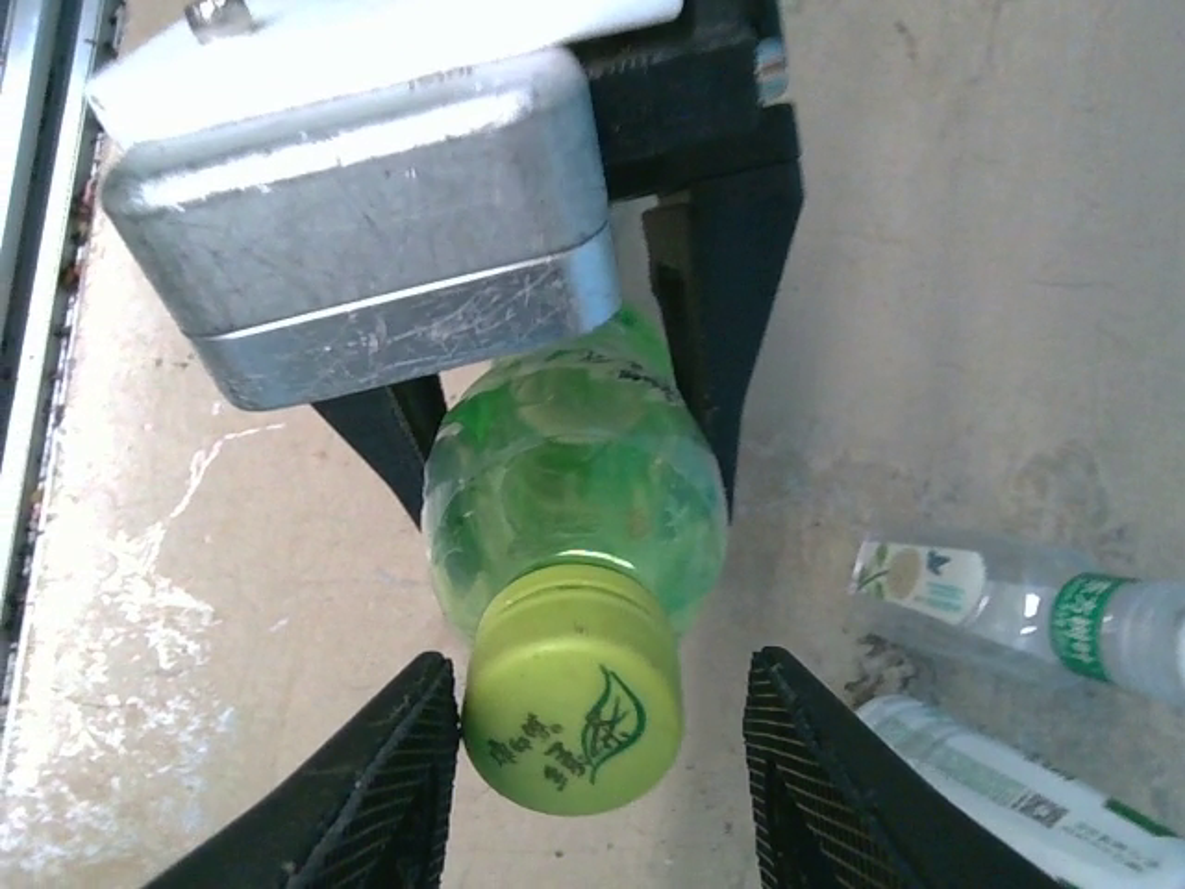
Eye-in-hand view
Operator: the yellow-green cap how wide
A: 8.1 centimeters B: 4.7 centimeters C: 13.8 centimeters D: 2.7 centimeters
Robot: D
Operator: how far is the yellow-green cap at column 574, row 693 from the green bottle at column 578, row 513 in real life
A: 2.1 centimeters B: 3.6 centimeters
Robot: B
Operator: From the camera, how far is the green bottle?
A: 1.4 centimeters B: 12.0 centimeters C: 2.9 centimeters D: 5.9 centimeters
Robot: B
